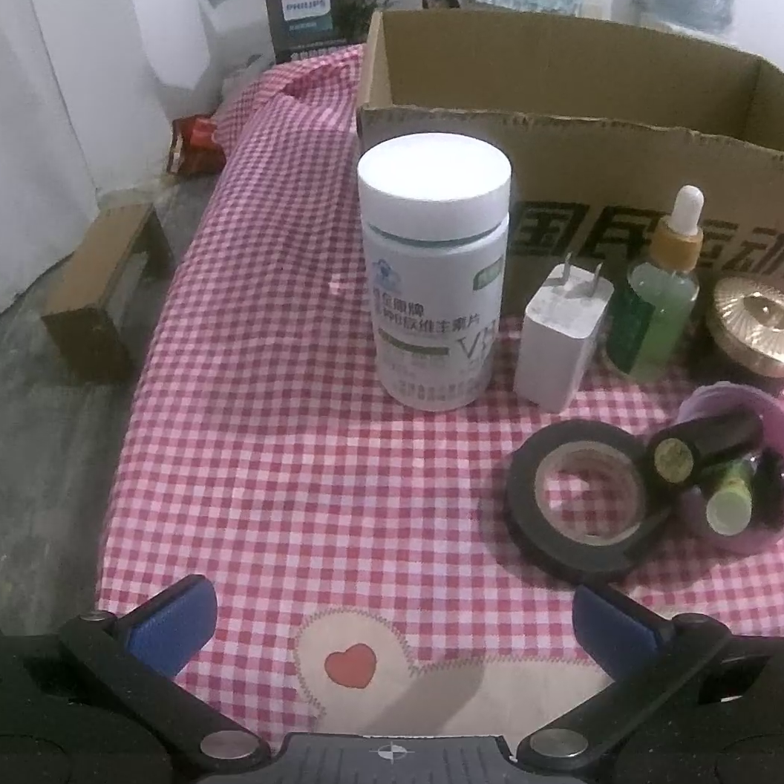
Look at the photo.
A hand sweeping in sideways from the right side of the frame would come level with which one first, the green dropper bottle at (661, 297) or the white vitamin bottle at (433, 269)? The green dropper bottle.
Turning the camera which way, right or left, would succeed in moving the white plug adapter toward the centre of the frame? Right.
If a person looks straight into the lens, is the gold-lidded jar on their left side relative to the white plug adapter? Yes.
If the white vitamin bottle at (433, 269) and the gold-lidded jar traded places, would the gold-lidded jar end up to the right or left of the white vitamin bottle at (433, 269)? Left.
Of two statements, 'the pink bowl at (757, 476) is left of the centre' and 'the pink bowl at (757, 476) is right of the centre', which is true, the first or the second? The second.
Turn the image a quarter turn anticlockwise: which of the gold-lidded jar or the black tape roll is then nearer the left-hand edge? The gold-lidded jar.
